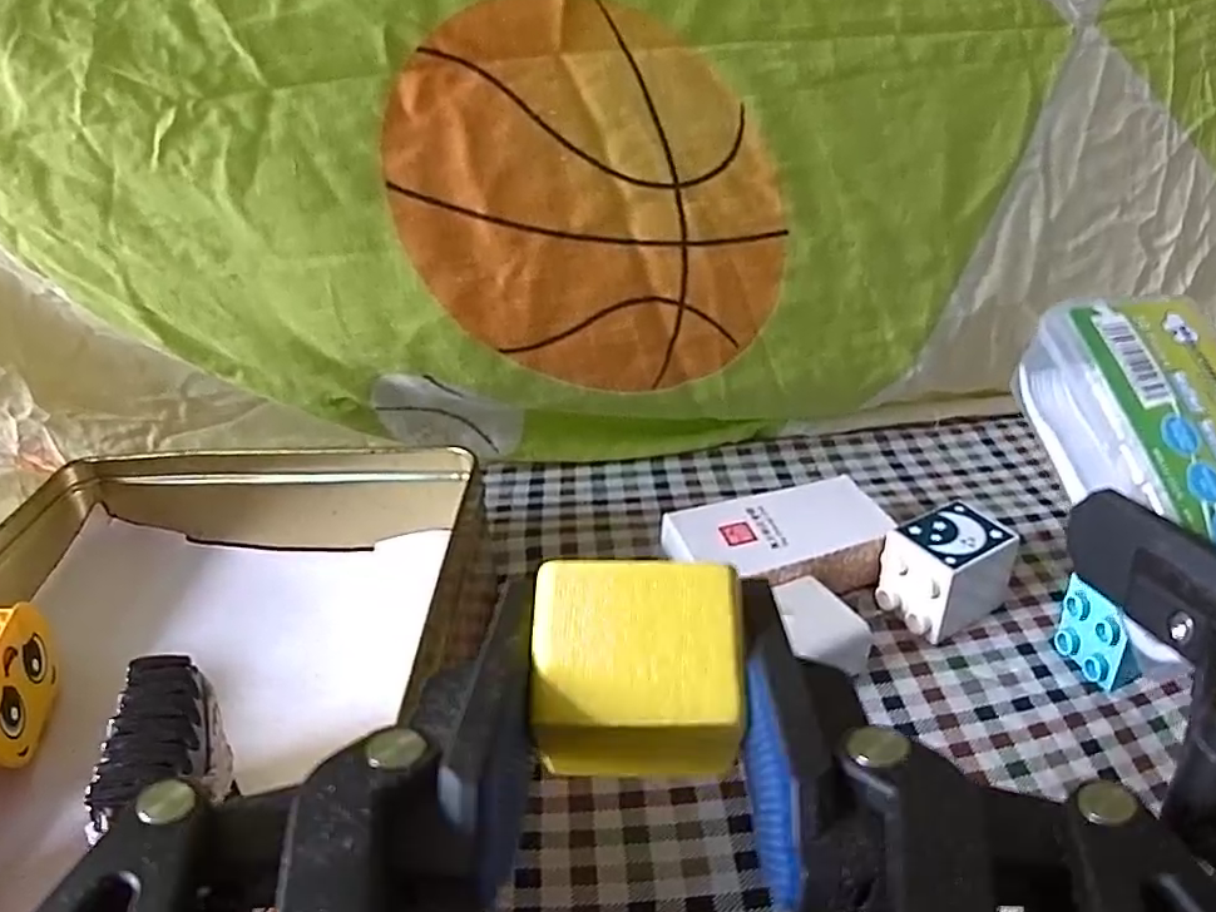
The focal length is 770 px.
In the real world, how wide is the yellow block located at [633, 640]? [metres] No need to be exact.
Probably around 0.03 m.
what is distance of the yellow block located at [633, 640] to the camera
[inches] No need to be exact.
4 in.
